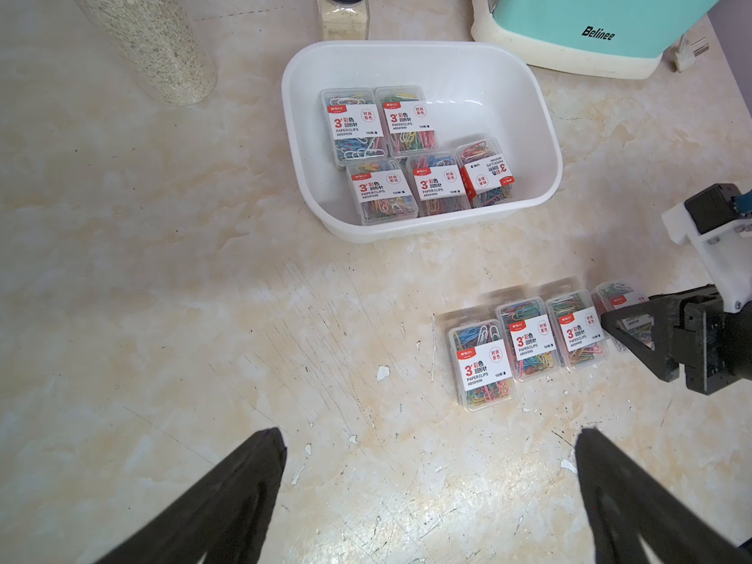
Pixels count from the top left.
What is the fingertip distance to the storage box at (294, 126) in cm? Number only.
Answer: 23.4
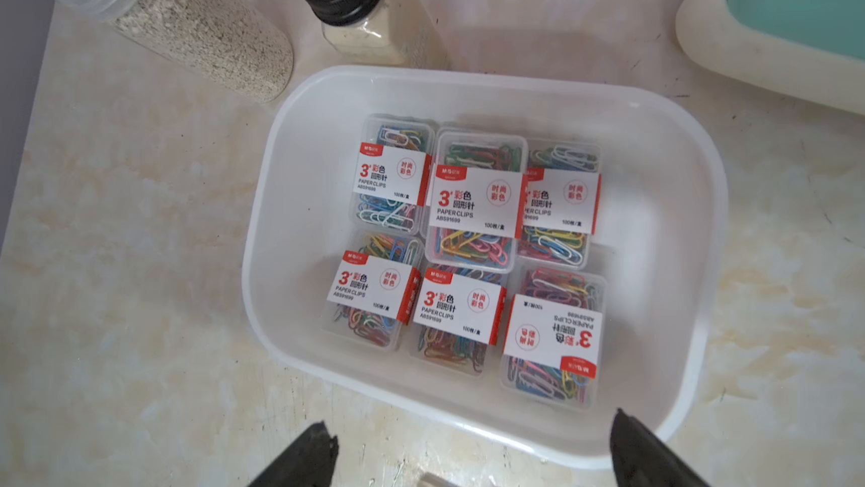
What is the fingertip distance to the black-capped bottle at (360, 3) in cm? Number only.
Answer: 18.1
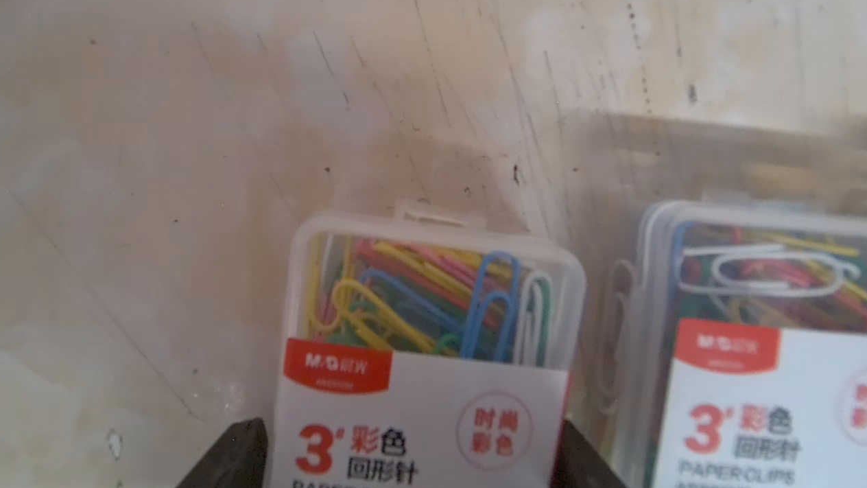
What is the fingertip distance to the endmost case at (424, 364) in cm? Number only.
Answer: 3.3
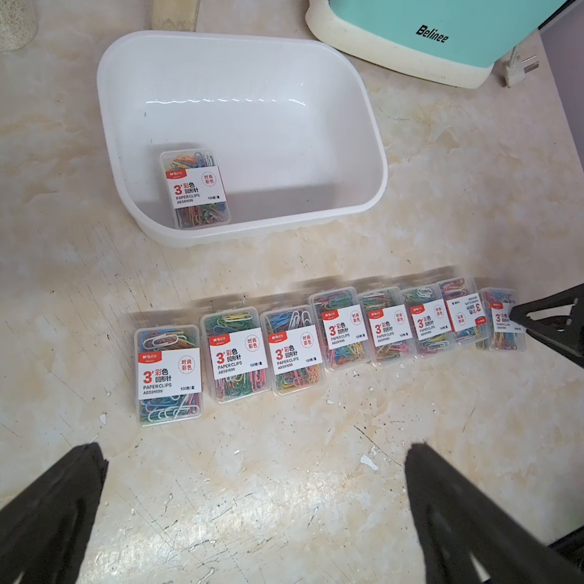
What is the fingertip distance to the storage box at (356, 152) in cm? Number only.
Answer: 31.5
